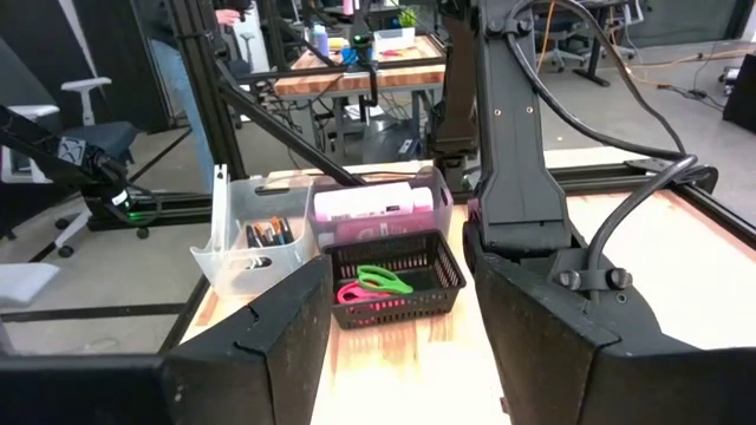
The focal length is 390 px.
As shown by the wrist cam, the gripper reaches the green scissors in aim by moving down.
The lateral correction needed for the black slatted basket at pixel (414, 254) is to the right.
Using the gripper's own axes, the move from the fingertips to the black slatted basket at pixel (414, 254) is 1.5 inches right, 7.0 inches down and 14.2 inches forward.
